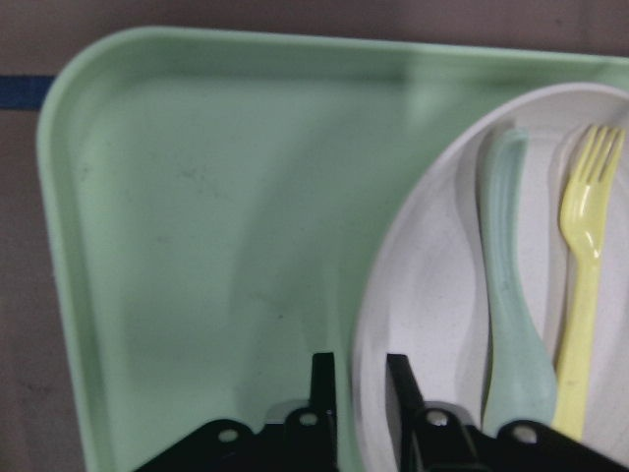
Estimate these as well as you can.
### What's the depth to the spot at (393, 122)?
Approximately 7.2 inches.

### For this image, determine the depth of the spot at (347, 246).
Approximately 7.3 inches.

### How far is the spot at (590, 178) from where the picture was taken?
Approximately 8.0 inches.

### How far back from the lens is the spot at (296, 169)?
Approximately 6.8 inches.

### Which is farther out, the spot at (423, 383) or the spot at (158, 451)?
The spot at (423, 383).

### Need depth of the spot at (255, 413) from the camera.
Approximately 7.1 inches.

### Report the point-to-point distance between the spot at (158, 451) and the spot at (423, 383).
Approximately 4.3 inches.

